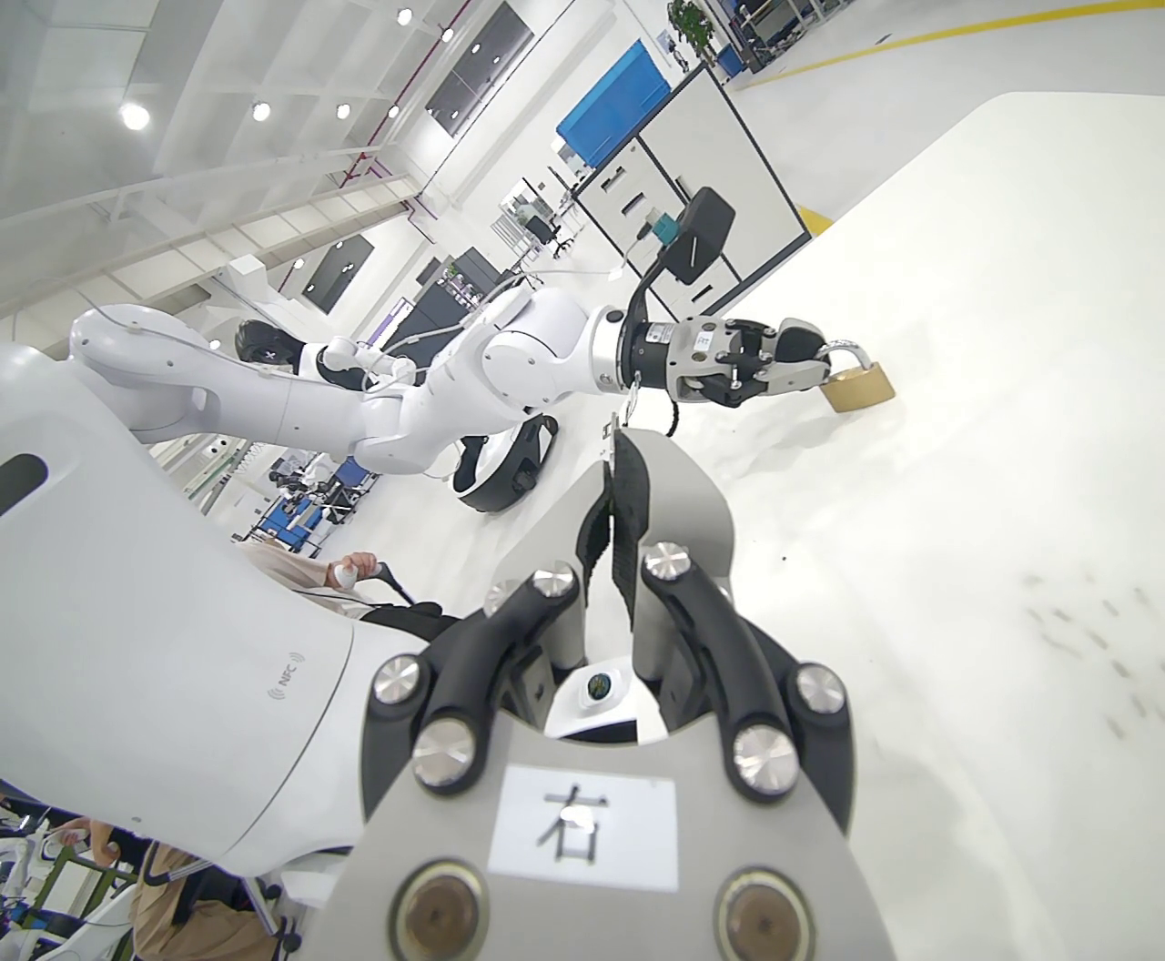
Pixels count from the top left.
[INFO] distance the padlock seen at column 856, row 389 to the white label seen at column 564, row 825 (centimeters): 36.1
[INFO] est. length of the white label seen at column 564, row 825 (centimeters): 2.2
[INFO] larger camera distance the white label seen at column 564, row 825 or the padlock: padlock
